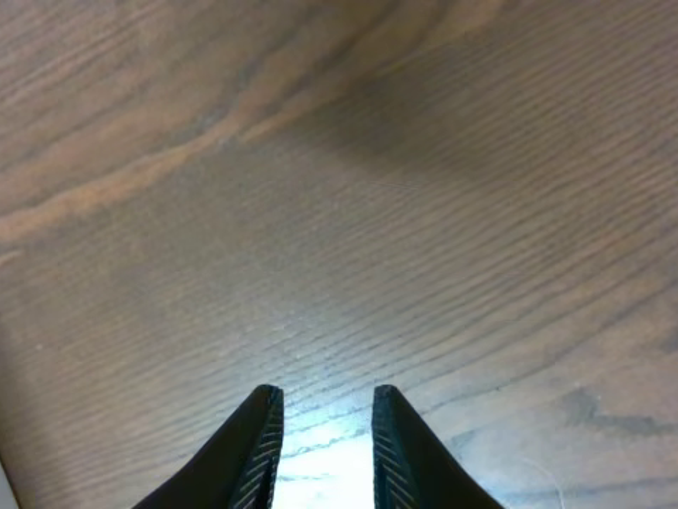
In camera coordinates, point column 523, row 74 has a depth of 8.7 inches.
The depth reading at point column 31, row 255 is 9.8 inches.
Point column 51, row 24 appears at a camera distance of 9.5 inches.
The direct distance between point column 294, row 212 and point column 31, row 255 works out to 5.9 inches.
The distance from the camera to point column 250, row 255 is 9.3 inches.
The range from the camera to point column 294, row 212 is 9.2 inches.
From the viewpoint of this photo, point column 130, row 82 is 9.4 inches away.
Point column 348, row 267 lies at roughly 9.1 inches from the camera.
